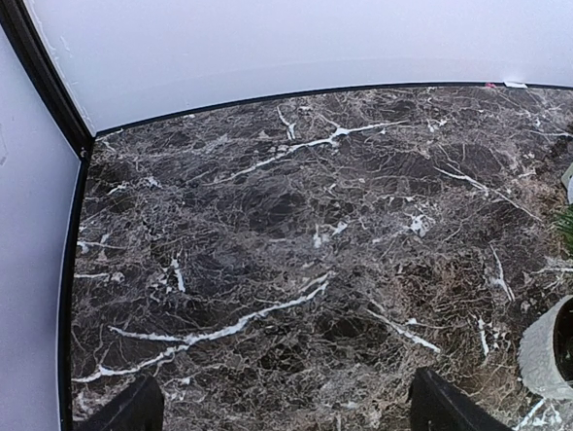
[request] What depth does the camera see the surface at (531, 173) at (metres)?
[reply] 0.398
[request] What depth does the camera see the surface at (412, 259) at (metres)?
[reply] 0.333
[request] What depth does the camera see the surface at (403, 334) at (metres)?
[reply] 0.291
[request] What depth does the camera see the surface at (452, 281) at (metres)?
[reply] 0.318
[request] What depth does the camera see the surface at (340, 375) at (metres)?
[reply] 0.273
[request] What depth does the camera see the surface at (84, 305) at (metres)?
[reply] 0.305
